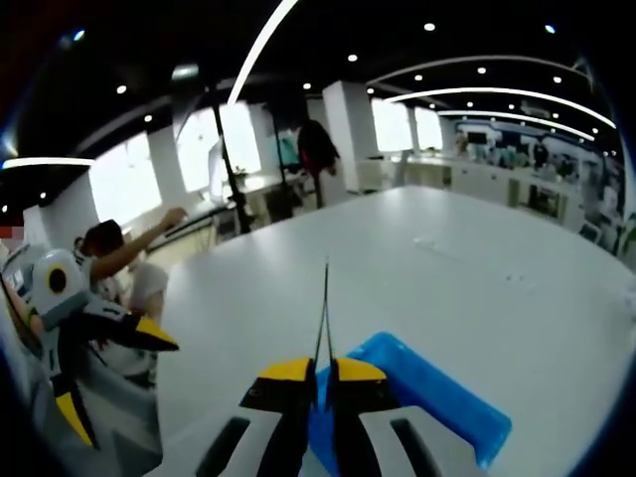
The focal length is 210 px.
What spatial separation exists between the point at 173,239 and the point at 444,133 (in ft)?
23.34

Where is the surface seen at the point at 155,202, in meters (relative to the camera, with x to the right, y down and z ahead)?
(-3.037, -0.966, 2.916)

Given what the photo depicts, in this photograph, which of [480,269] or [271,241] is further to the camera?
[271,241]

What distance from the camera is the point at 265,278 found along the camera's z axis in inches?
16.86

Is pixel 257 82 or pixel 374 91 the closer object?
pixel 257 82

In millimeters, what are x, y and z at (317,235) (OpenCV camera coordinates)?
(-8, -55, 592)

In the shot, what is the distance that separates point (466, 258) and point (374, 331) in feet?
0.91

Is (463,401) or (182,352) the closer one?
(463,401)

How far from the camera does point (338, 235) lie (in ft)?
1.87

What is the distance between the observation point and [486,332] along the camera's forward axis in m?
0.21

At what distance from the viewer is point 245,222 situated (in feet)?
2.84

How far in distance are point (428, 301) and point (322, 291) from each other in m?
0.18

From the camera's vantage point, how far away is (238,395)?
0.20m

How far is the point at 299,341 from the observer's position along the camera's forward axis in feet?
0.89

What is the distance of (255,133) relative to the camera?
3382mm

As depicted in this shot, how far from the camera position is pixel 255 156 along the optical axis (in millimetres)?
3551

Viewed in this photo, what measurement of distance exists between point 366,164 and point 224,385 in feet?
11.60

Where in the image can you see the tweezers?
[326,299]

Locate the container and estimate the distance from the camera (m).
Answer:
(426, 394), 0.154 m
